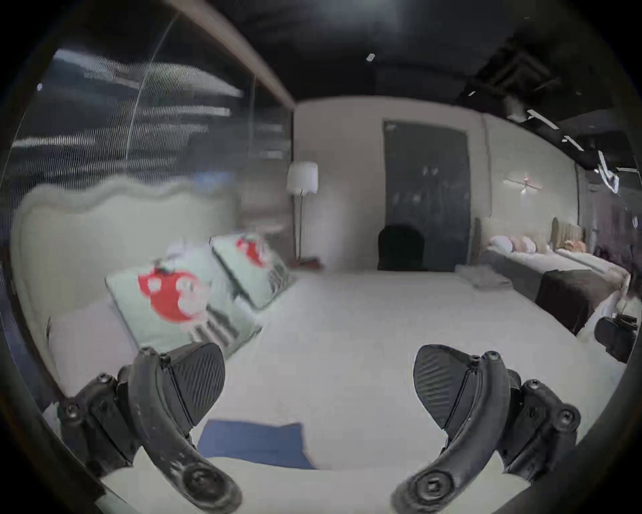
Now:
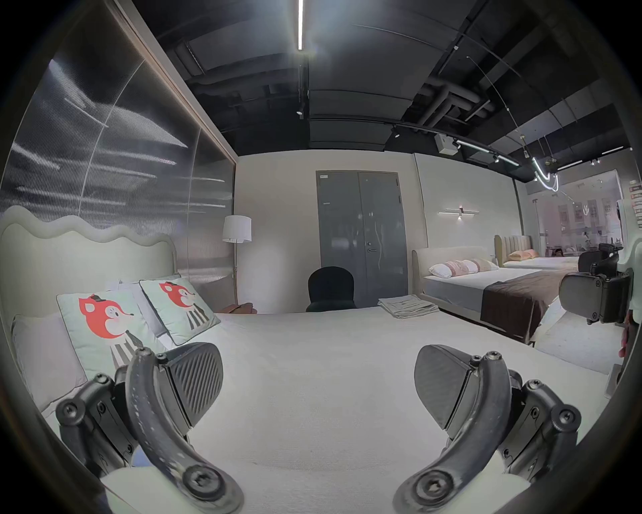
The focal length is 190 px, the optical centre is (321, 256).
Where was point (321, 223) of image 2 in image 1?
[387, 176]
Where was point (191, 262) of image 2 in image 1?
[254, 214]
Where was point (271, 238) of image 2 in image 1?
[334, 189]
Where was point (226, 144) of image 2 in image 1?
[283, 89]
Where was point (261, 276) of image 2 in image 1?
[323, 227]
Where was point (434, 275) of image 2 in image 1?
[495, 246]
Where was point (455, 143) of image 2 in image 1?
[525, 112]
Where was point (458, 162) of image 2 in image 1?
[526, 131]
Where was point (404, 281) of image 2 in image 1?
[465, 248]
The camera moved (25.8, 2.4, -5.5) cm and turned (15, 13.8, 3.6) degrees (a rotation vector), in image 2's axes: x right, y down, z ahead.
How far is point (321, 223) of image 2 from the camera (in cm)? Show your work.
Same point in image 1: (387, 176)
Lens distortion: too large to triangulate
Estimated depth ≈ 287.8 cm
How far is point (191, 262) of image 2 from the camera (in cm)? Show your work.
Same point in image 1: (254, 214)
Lens distortion: too large to triangulate
Estimated depth ≈ 164.0 cm
